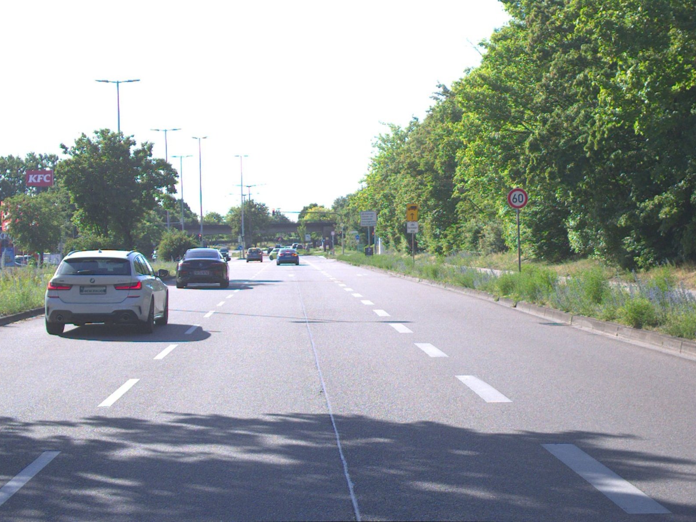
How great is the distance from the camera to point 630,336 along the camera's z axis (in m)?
24.6

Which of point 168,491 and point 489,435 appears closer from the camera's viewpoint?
point 168,491

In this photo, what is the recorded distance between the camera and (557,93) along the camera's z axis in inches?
1918

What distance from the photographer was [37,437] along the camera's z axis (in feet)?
39.1

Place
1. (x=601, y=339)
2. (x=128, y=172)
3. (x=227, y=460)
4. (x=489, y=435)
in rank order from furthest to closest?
1. (x=128, y=172)
2. (x=601, y=339)
3. (x=489, y=435)
4. (x=227, y=460)

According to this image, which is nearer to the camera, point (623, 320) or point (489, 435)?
point (489, 435)

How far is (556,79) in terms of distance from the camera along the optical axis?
161 ft

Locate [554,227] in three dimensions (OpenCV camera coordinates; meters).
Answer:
(8.51, -1.37, 61.30)

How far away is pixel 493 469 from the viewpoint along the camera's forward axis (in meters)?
10.1

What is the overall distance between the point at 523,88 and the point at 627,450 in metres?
40.2

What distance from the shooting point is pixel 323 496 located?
9053mm

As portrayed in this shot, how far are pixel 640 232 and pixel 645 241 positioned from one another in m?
2.64

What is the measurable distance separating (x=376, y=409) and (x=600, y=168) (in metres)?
35.5

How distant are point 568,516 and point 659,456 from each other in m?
2.58

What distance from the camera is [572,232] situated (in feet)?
204

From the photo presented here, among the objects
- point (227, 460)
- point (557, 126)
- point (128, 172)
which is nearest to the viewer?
point (227, 460)

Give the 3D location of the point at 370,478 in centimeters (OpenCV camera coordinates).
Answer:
(15, 142, 979)

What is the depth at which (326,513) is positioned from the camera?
8398 mm

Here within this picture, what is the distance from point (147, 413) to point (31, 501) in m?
4.60

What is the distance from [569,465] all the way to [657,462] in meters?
0.66

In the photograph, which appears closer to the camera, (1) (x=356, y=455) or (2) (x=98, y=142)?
(1) (x=356, y=455)

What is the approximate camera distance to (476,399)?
1467cm

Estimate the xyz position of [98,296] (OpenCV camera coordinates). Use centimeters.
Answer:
(-409, 58, 2448)
